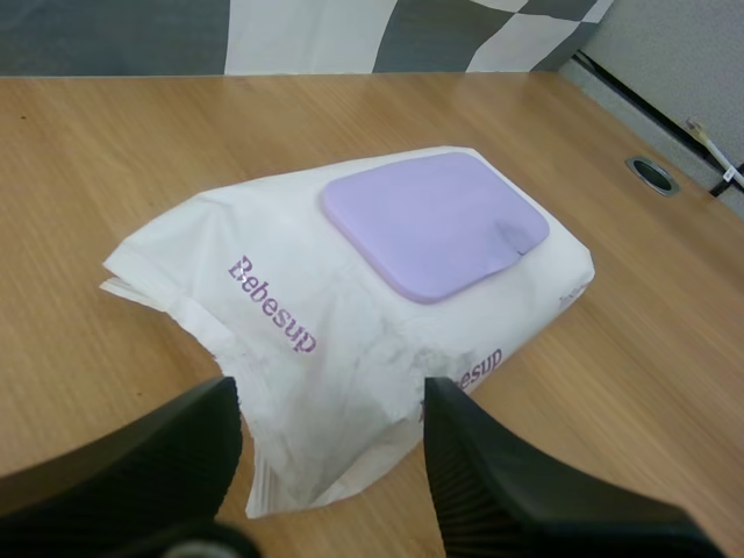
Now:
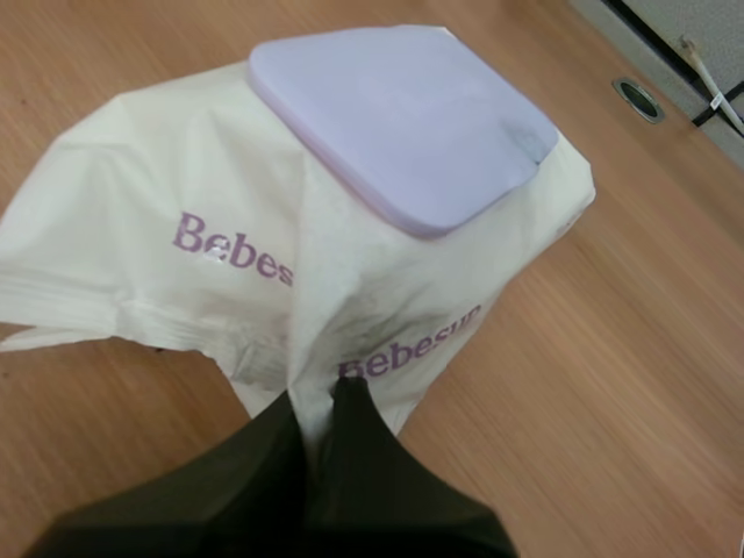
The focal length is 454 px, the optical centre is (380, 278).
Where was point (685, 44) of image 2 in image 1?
[691, 126]
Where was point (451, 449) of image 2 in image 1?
hidden
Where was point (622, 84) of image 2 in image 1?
[635, 162]
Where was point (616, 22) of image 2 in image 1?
[628, 107]
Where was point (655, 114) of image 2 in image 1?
[669, 188]
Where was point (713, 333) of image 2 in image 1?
[728, 391]
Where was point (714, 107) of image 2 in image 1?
[727, 179]
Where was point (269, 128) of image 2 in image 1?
[324, 227]
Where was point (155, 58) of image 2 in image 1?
[237, 168]
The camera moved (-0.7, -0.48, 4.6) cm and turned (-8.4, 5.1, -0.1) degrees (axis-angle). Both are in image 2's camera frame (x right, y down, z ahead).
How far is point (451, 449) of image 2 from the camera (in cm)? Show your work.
Match in image 1: hidden, so can't triangulate
Depth by eye ≈ 16.8 cm
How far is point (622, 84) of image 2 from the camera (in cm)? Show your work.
Match in image 1: (635, 162)
Lens distortion: small
Without the rotation = (635, 162) rotated by (8.4, -5.1, 0.1) degrees = (595, 95)
Parallax in x = 595 - 622 = -27 px
Pixels from centre = 595 - 380 = 215 px
Depth = (focal length · move right - pixels from centre · move ahead) / parallax = (454 · (-0.7) - 215 · 4.6) / (-27) = (-317.8 - 989) / (-27) = -1306.8 / (-27) = 48.4 cm
